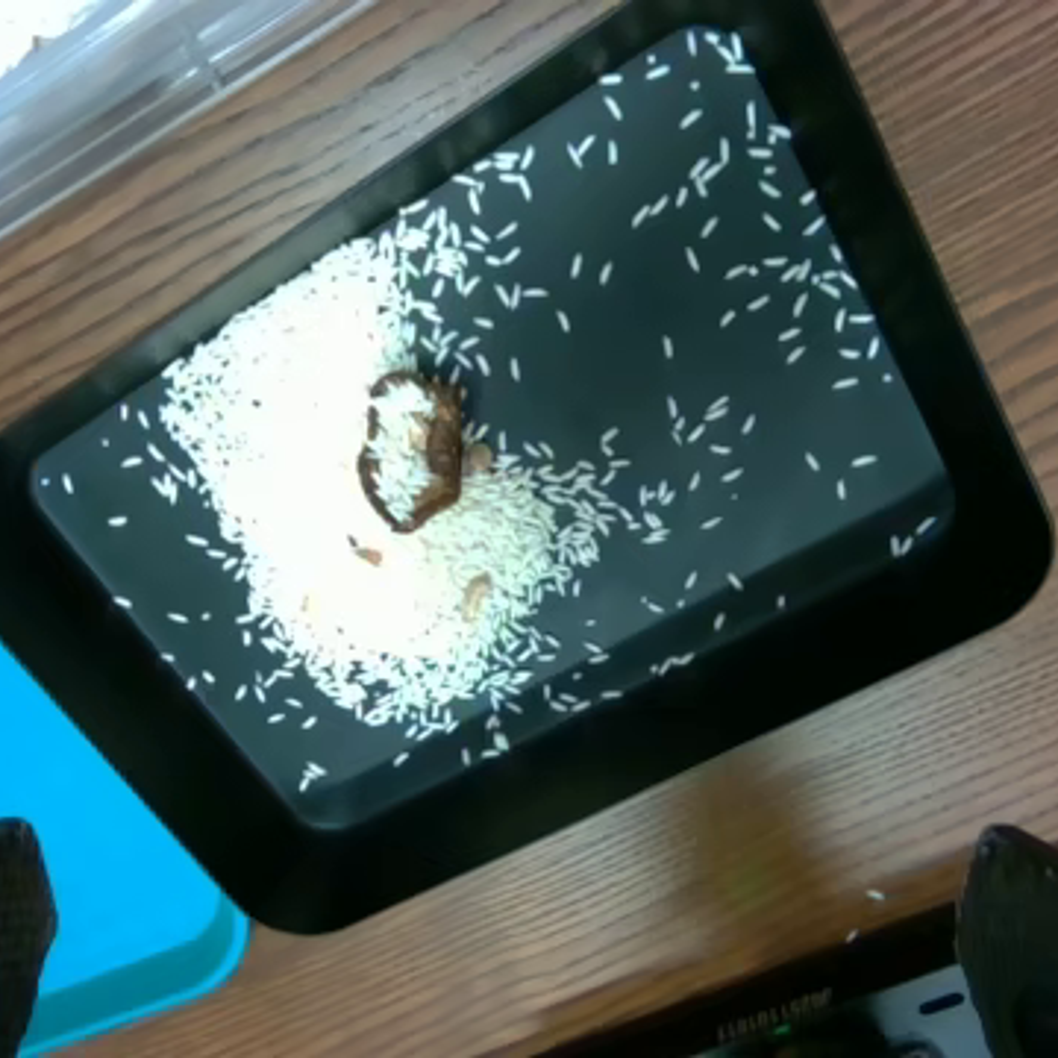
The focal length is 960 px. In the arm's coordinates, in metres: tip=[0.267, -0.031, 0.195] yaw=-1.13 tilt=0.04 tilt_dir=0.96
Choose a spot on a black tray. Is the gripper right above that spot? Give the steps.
Black tray: pixel (844, 612)
Where the gripper would land: (519, 385)
Offset right in the image ~ 0.101 m
Offset up in the image ~ -0.069 m
Image right, in the arm's axes = (cos(yaw), sin(yaw)) = (cos(-1.13), sin(-1.13)) = (0.427, -0.904)
Image up, in the arm's axes = (-sin(yaw), cos(yaw)) = (0.904, 0.427)
Move = offset right * image right + offset up * image up = 0.101 * (0.427, -0.904) + (-0.069) * (0.904, 0.427) = (-0.019, -0.121) m
Goal = tip + move = (0.267, -0.031) + (-0.019, -0.121) = (0.248, -0.152) m
Length of the move = sqrt((-0.019)**2 + (-0.121)**2) = 0.122 m
Lined up (within 0.02 m)? 0.122 >= 0.02, so no
